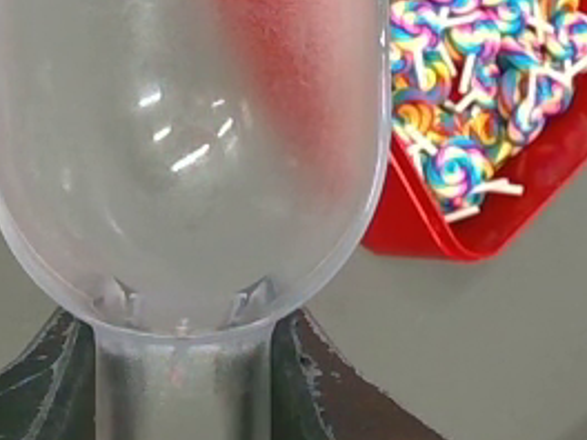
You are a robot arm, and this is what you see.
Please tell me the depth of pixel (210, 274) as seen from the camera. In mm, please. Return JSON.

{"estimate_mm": 123}

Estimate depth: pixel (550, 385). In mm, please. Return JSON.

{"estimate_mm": 463}

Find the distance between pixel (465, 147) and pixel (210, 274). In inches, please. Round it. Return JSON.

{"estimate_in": 11}

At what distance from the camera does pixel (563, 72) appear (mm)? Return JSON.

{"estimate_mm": 437}

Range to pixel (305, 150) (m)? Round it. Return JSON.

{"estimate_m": 0.13}

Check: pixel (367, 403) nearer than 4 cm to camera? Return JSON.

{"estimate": false}

